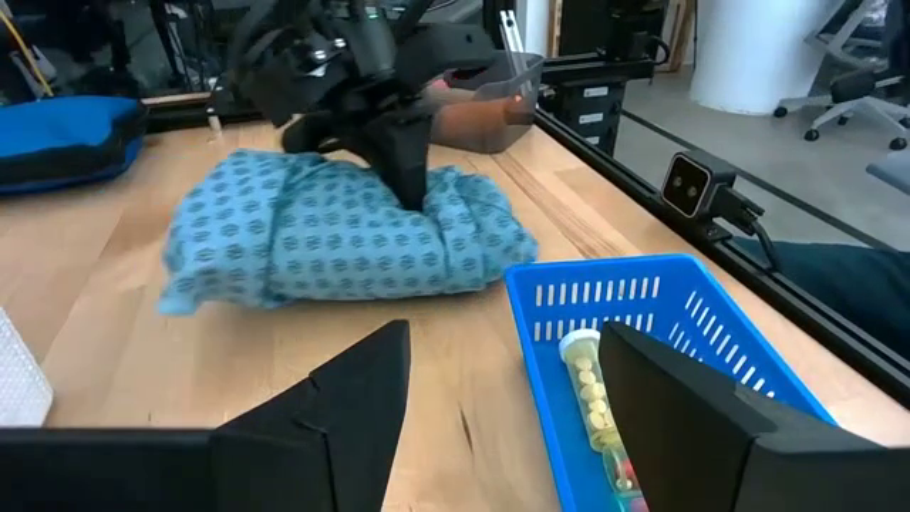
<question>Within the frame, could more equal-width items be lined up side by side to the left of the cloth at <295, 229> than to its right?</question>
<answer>no</answer>
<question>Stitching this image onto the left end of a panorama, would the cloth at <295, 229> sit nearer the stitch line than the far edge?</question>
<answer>no</answer>
